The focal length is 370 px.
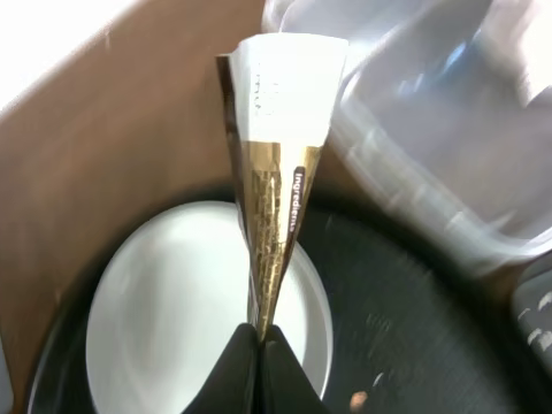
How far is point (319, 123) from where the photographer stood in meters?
0.093

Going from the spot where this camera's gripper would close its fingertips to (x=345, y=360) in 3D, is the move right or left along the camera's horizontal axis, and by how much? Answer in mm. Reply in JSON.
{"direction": "right", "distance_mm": 50}

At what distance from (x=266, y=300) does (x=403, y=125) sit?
0.223m

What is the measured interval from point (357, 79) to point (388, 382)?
0.218 metres

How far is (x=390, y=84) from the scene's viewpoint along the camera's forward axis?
28.8 centimetres

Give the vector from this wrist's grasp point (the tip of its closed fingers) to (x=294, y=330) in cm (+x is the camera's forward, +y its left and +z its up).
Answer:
(15.8, -1.8, -4.9)

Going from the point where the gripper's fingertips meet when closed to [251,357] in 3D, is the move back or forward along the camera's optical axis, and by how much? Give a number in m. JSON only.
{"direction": "back", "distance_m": 0.020}

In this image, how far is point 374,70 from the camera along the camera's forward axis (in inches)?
11.60

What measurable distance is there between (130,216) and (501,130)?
0.298 metres

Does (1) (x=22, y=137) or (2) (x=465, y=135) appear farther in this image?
(1) (x=22, y=137)

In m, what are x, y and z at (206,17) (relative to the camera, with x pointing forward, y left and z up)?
(0.371, 0.070, 0.191)

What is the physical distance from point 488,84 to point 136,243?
28.5 centimetres

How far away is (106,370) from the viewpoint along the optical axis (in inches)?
10.97

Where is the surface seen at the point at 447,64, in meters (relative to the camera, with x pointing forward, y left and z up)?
(0.279, -0.126, 0.104)

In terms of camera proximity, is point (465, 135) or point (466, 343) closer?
point (466, 343)

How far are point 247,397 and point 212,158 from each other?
27.7 centimetres

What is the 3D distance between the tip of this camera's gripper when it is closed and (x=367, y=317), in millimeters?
168

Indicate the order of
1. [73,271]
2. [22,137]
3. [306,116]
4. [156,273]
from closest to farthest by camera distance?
[306,116] → [156,273] → [73,271] → [22,137]

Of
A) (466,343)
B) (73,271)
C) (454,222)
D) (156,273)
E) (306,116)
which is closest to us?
(306,116)

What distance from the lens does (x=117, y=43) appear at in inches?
15.74

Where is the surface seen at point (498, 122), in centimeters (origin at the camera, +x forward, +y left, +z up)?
(25.7, -14.9, 5.7)

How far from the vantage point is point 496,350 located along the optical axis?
221 mm

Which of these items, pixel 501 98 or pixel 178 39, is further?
pixel 178 39

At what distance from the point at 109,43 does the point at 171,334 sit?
1.061ft

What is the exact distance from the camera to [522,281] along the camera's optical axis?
0.227 m

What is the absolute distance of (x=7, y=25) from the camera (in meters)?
0.354

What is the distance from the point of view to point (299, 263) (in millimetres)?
261
